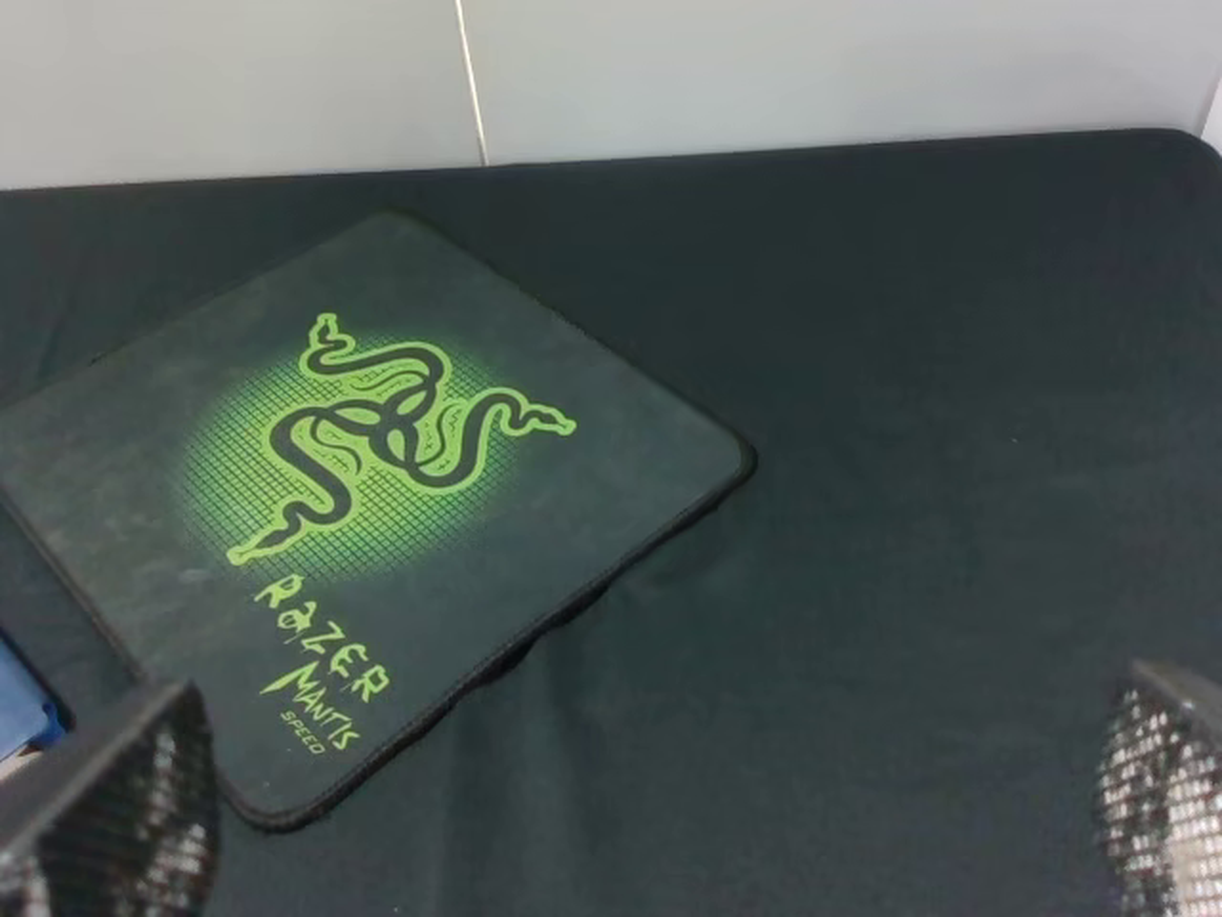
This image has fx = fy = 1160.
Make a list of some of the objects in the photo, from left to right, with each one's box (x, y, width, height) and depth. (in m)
- black green mouse pad: [0, 214, 748, 613], 0.492 m
- blue object: [0, 640, 63, 120], 0.413 m

